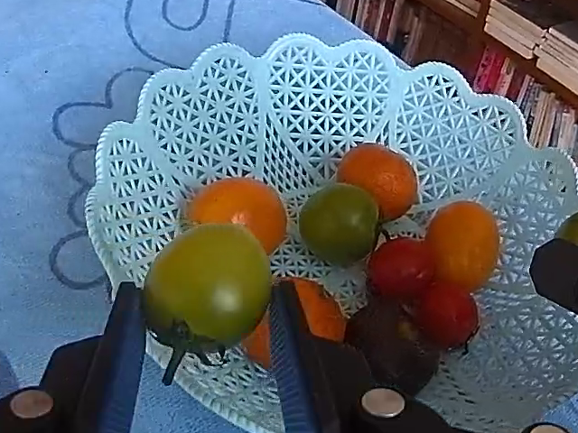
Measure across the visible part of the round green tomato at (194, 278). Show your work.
True size ~ 2.6 cm
Endpoints: (175, 240), (231, 348)
Apparent size = sqrt((231 - 175)**2 + (348 - 240)**2) = 122 px
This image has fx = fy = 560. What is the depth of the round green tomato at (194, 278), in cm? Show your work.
Depth = focal length * true size / apparent size = 560 * 2.6 / 122 = 11.9 cm
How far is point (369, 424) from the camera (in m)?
0.075
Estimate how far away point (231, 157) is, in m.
0.273
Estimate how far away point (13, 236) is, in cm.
25.4
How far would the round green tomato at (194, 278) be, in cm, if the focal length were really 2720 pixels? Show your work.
Depth = focal length * true size / apparent size = 2720 * 2.6 / 122 = 58.0 cm
